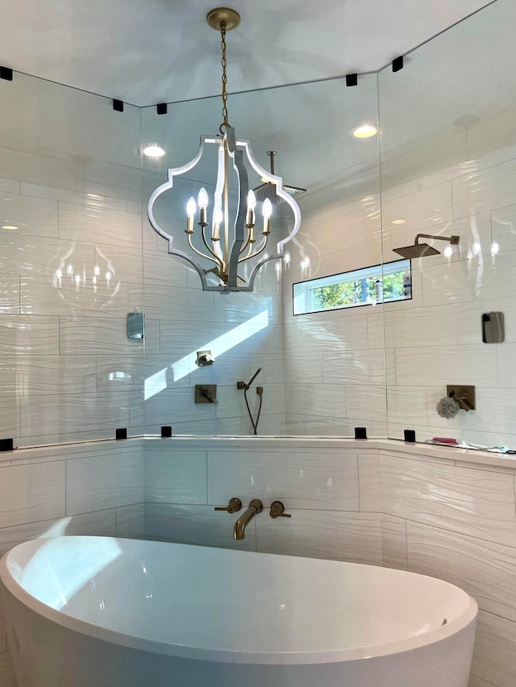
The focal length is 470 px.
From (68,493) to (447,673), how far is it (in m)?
1.68

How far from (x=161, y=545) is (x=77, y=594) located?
368 millimetres

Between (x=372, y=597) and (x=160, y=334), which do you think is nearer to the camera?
(x=372, y=597)

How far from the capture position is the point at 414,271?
2182 mm

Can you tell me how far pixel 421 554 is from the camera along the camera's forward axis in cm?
195

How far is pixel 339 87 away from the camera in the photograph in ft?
7.24

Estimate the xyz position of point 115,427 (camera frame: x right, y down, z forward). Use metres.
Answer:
(-0.72, 0.43, 2.38)

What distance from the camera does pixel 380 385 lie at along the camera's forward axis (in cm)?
218

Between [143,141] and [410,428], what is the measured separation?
1956 mm

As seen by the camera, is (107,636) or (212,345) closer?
(107,636)

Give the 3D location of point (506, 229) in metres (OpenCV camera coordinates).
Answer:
(1.01, -0.46, 1.90)

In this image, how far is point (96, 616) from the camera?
1.88 meters

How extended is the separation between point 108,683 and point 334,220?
1.99 m

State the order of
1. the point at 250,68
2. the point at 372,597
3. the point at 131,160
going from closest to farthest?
the point at 372,597, the point at 250,68, the point at 131,160

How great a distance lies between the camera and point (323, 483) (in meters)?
2.15

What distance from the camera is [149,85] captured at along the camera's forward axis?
7.21ft

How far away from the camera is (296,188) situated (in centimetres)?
227

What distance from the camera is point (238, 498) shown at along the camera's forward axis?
224 cm

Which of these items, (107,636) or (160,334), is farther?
(160,334)

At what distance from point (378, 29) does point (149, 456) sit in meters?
2.16

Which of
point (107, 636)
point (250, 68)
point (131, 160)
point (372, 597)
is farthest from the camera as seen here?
point (131, 160)

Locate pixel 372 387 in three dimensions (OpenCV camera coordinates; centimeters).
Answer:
(53, 21, 219)

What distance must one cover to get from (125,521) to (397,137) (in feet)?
7.45
